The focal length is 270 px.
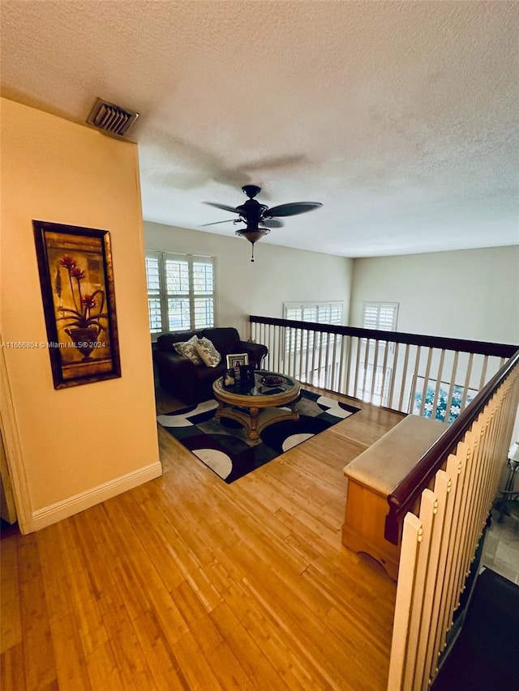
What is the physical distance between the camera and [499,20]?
39.4 inches

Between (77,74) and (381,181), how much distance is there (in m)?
2.36

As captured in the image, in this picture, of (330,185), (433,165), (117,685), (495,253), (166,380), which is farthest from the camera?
(495,253)

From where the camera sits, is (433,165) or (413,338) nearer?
(433,165)

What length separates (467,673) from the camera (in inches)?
44.2

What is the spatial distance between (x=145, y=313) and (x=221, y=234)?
3.24m

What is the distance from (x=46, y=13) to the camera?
98 cm

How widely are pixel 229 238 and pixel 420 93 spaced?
12.7 ft

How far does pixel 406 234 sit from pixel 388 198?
2.01 m

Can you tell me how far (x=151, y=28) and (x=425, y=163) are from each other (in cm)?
207

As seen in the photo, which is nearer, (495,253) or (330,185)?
(330,185)

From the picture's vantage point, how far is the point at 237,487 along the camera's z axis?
6.92 feet

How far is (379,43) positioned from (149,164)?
1773 mm

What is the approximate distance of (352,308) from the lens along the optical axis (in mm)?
8234

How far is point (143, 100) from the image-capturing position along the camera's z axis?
1.46 meters

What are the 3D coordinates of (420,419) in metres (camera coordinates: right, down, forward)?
(1.24, 0.57, 2.06)

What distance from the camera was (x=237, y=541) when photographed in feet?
5.45

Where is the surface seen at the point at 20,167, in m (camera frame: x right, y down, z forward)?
(-1.31, -0.98, 1.47)

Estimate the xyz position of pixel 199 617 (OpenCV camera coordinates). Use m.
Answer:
(-0.28, 1.30, 1.28)

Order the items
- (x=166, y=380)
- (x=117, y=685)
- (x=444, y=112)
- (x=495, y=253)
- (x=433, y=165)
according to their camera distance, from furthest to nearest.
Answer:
(x=495, y=253) > (x=166, y=380) > (x=433, y=165) > (x=444, y=112) > (x=117, y=685)

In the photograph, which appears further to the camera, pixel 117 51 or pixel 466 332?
pixel 466 332

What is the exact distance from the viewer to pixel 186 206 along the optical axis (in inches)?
127

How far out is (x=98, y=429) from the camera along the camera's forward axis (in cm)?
193
